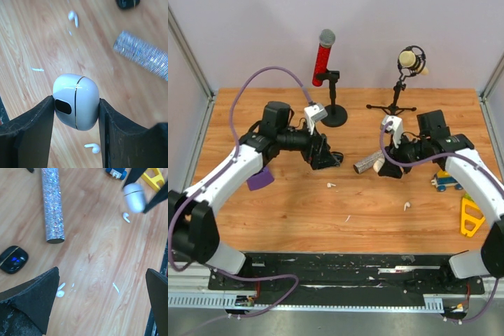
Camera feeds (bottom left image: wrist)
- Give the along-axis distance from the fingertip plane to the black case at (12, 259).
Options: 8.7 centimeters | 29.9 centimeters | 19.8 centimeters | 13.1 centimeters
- 8.7 centimeters
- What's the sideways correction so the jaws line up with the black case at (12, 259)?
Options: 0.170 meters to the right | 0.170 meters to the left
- 0.170 meters to the left
